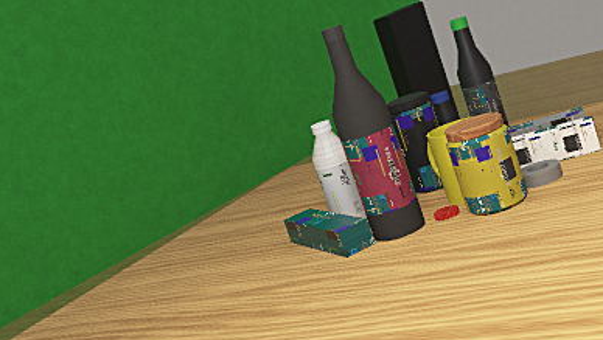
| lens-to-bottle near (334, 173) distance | 4.9 ft. |
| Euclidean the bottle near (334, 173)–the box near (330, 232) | 0.5 ft. |
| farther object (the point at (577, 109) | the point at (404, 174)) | The point at (577, 109). |
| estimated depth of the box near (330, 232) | 4.5 ft. |
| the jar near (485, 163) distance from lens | 4.2 ft. |
